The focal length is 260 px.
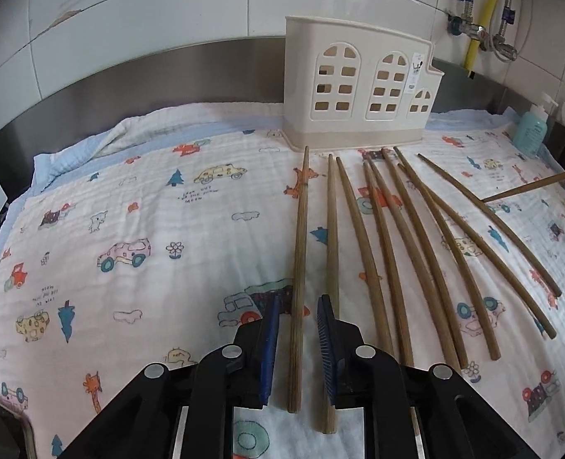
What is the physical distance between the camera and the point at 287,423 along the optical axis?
3.94 inches

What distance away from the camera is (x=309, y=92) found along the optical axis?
0.22 m

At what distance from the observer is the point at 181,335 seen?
0.13m

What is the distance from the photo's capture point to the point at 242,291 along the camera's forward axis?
0.499 feet

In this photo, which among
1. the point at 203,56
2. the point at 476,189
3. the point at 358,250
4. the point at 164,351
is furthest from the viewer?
the point at 203,56

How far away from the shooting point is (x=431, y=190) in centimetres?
21.9

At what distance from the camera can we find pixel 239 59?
27.6 centimetres

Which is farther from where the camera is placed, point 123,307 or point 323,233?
point 323,233

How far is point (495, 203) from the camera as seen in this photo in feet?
0.72

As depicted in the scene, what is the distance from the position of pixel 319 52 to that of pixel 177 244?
0.20m

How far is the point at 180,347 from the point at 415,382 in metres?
0.12

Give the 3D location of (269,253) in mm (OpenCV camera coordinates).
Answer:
(-9, 16, 172)

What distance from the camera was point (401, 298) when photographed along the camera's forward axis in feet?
0.47

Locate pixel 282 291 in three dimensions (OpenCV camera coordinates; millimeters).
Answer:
(0, 38, 153)

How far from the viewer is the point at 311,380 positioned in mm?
116

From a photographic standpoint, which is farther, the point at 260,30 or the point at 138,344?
the point at 260,30

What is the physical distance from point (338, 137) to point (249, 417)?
0.26 m

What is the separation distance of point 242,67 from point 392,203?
10.06 inches

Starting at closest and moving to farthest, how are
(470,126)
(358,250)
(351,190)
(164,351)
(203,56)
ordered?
(164,351) → (358,250) → (351,190) → (203,56) → (470,126)

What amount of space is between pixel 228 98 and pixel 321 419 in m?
0.36

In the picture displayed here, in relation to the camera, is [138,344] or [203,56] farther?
[203,56]

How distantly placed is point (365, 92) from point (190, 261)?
0.22m

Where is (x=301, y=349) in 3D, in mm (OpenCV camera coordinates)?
(10, 65, 128)
